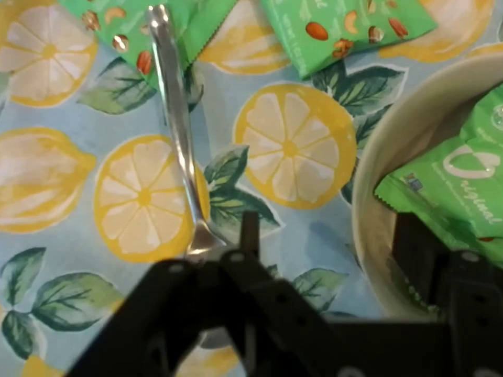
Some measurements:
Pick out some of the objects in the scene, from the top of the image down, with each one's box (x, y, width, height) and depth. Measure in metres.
1. green snack packet: [261, 0, 176, 79], 0.226 m
2. green snack packet: [61, 0, 176, 88], 0.241 m
3. silver metal spoon: [147, 5, 82, 255], 0.225 m

